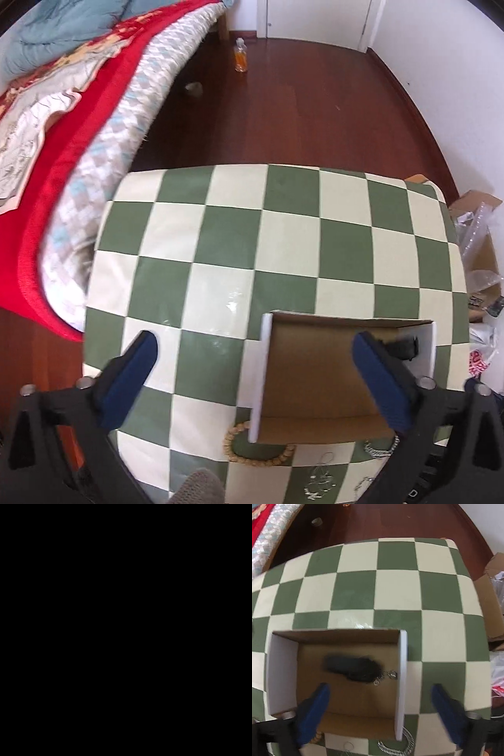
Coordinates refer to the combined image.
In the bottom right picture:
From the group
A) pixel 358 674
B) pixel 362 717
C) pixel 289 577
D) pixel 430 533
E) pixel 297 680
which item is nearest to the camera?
pixel 358 674

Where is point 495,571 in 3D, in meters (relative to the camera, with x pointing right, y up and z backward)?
(0.564, 0.303, -0.505)

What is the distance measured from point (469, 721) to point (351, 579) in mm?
259

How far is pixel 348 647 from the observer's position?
219 millimetres

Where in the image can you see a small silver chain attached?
[389,673]

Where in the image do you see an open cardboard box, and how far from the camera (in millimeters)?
[357, 698], 200 millimeters

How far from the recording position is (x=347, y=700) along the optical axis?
20.1cm

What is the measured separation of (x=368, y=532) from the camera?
2.829 feet

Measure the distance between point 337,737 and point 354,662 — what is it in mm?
140

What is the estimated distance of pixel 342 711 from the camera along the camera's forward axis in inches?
7.77

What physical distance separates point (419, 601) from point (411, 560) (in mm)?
89

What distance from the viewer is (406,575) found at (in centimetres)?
24.4

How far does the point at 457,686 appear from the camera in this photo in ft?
0.625

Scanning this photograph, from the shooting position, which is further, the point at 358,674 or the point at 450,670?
the point at 450,670

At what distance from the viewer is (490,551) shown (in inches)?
26.80

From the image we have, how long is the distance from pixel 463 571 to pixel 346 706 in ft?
1.056

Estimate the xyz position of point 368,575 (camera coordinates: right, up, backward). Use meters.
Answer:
(-0.017, 0.096, -0.250)

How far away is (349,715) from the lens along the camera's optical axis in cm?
19.6

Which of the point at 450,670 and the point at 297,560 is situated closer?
the point at 450,670

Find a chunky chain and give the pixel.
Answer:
(398, 746)
